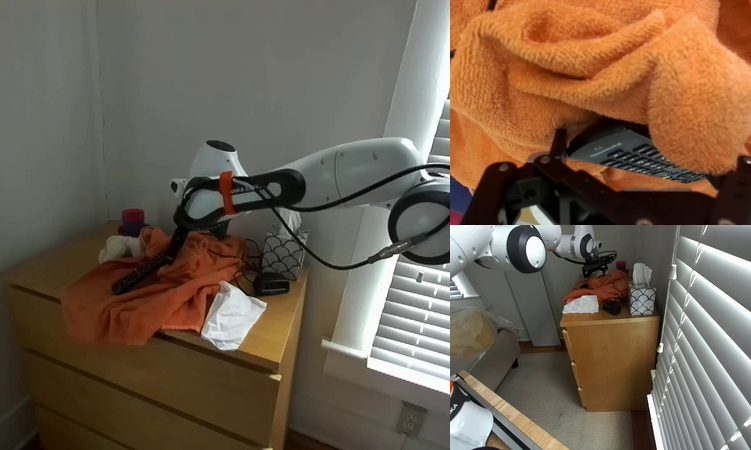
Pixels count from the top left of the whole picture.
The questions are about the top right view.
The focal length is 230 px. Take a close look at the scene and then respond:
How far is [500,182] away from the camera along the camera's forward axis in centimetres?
9.5

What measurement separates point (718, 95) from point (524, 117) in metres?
0.105

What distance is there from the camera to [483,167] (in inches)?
8.85

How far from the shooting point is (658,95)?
10.2 centimetres

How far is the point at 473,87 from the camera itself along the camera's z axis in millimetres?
122

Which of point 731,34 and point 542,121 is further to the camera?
point 731,34

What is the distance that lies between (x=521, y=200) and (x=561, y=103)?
0.059 metres

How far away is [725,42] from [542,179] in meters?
0.164

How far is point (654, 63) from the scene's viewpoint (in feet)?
0.317

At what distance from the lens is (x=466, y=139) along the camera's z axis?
242mm

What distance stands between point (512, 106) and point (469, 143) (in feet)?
0.438

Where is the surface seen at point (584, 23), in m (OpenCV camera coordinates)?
(-0.008, -0.043, 0.111)

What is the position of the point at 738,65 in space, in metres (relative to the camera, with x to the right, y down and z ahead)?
(0.056, -0.019, 0.098)

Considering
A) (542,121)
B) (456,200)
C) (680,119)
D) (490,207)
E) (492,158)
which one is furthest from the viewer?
(456,200)

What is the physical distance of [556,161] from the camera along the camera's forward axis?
115mm

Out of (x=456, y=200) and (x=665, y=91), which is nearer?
(x=665, y=91)

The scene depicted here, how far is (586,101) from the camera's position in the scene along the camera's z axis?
111 millimetres
